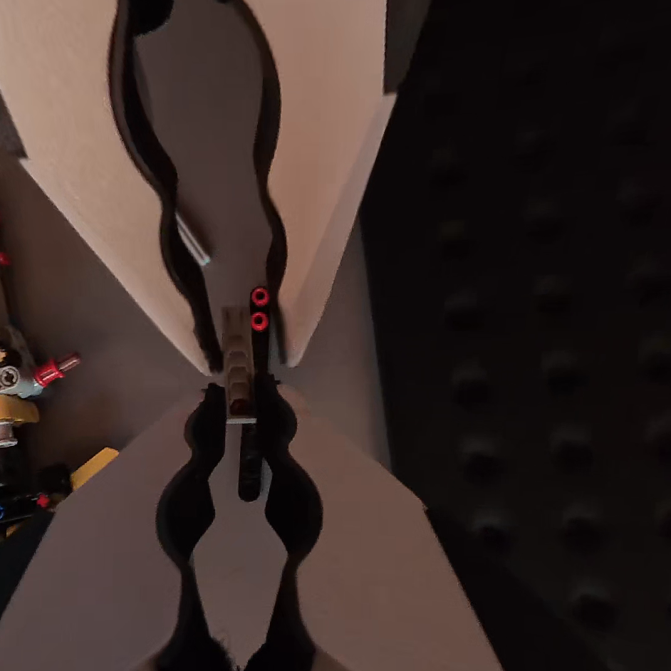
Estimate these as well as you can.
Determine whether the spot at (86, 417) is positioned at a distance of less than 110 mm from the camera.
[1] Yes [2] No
[2] No
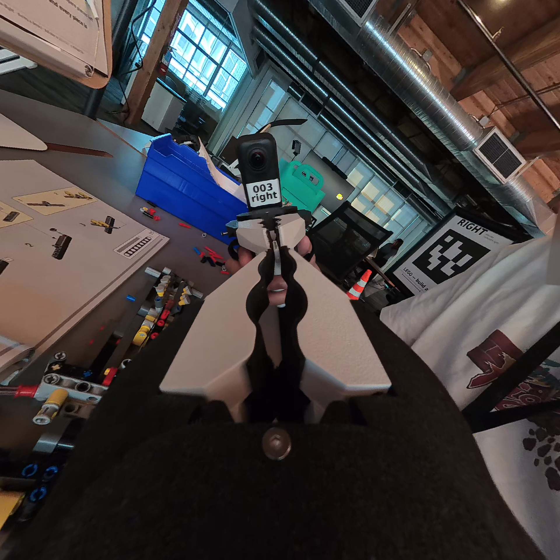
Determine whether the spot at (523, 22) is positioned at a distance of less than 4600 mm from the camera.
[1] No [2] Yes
[2] Yes
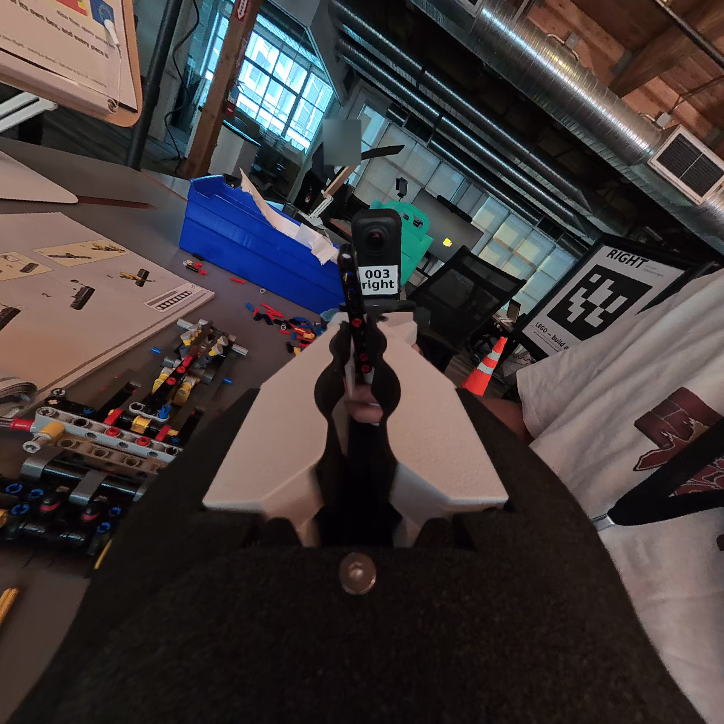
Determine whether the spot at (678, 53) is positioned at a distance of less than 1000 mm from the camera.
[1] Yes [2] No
[2] No
